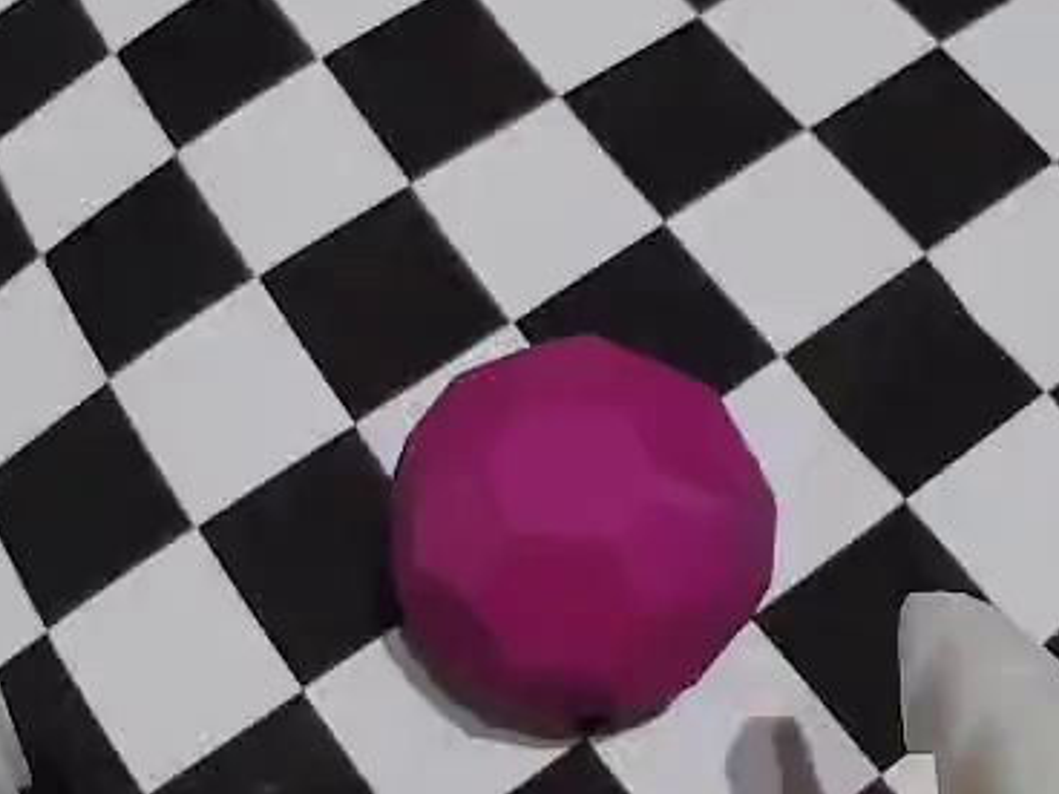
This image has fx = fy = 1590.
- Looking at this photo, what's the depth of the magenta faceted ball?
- ~4.9 inches
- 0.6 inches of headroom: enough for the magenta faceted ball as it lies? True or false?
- false
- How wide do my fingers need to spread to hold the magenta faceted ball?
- ~1.3 inches
